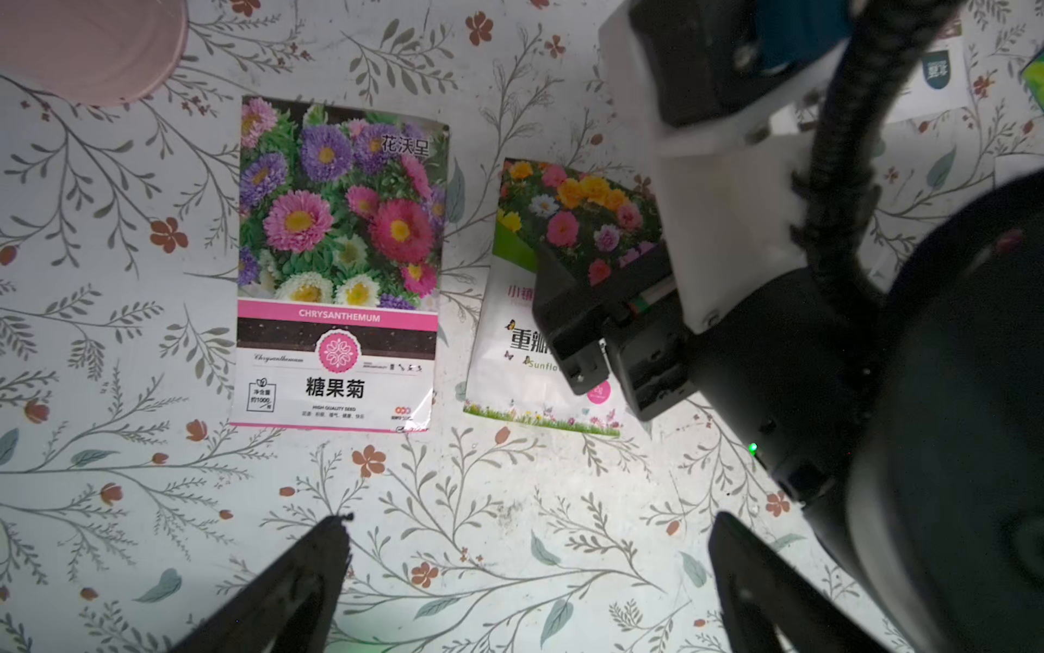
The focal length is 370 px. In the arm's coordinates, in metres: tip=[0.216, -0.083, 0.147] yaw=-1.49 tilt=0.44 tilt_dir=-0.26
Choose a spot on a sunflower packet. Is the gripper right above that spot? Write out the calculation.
Sunflower packet: pixel (563, 209)
Going straight down, the gripper lands at: (487, 398)
Error right in the image ≈ 0.046 m
Error up in the image ≈ 0.109 m
Image right, in the arm's axes = (cos(yaw), sin(yaw)) = (cos(-1.49), sin(-1.49)) = (0.081, -0.997)
Image up, in the arm's axes = (-sin(yaw), cos(yaw)) = (0.997, 0.081)
Move = error right · image right + error up · image up = 0.046 · (0.081, -0.997) + 0.109 · (0.997, 0.081) = (0.112, -0.037) m
Goal = tip + move = (0.216, -0.083) + (0.112, -0.037) = (0.328, -0.120) m
Length of the move = √(0.112² + (-0.037)²) = 0.118 m
Lined up (within 0.02 m)? 0.118 ≥ 0.02, so no
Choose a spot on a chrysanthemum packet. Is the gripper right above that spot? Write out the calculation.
Chrysanthemum packet: pixel (342, 173)
Going straight down, the gripper lands at: (487, 398)
Error right in the image ≈ -0.083 m
Error up in the image ≈ 0.126 m
Image right, in the arm's axes = (cos(yaw), sin(yaw)) = (cos(-1.49), sin(-1.49)) = (0.081, -0.997)
Image up, in the arm's axes = (-sin(yaw), cos(yaw)) = (0.997, 0.081)
Move = error right · image right + error up · image up = -0.083 · (0.081, -0.997) + 0.126 · (0.997, 0.081) = (0.119, 0.093) m
Goal = tip + move = (0.216, -0.083) + (0.119, 0.093) = (0.335, 0.010) m
Length of the move = √(0.119² + 0.093²) = 0.151 m
Lined up (within 0.02 m)? 0.151 ≥ 0.02, so no
